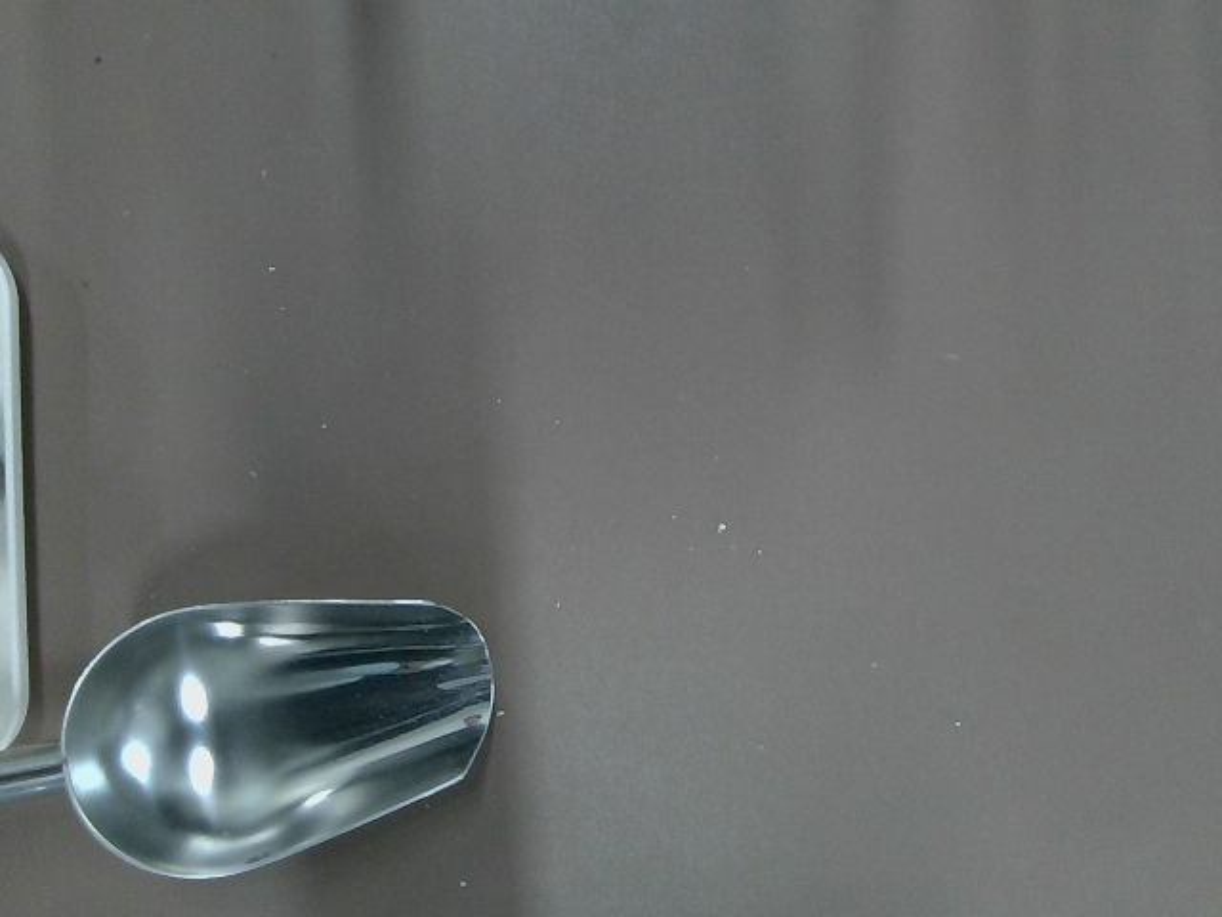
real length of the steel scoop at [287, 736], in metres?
About 0.149 m.
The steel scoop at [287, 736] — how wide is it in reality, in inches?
roughly 3.6 in
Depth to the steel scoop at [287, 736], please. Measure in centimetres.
Approximately 33.7 cm.
